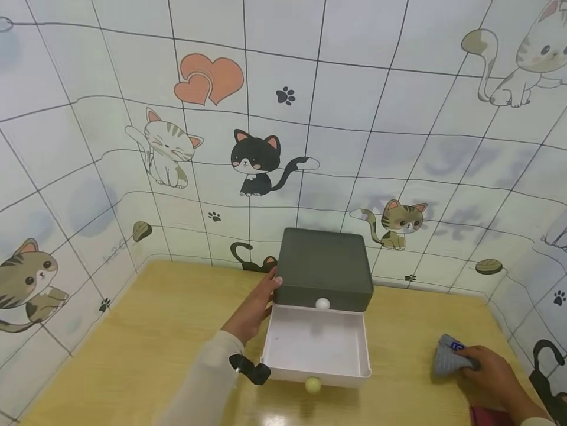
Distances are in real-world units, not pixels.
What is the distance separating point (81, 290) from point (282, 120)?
554 millimetres

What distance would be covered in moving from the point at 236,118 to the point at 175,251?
47.5 centimetres

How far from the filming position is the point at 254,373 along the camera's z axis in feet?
1.457

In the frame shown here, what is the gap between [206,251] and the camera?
32.14 inches

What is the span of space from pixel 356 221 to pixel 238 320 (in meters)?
0.388

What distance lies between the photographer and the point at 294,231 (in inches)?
26.43

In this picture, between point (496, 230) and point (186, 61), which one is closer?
point (186, 61)

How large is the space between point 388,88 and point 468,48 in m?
0.134

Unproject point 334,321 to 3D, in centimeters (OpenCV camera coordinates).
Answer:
(11.2, 26.2, 60.2)

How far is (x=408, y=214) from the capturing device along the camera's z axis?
2.230 feet

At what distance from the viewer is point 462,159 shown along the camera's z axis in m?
0.576

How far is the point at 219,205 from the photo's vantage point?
684 mm

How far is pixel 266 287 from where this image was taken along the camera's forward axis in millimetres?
529

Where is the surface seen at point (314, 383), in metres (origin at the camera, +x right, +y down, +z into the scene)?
(0.055, 0.330, 0.486)

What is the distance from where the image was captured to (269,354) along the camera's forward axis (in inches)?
21.98

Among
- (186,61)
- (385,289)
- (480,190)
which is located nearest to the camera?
(186,61)

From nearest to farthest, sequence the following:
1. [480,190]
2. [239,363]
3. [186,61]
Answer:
[239,363]
[186,61]
[480,190]

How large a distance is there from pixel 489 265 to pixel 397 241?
0.262 metres

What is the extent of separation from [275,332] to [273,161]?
1.311 ft

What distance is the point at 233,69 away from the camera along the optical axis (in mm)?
488

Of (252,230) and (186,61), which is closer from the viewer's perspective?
(186,61)

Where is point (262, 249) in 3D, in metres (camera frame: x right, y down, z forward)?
(-0.056, 0.112, 0.772)

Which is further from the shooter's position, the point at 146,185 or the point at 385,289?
the point at 385,289
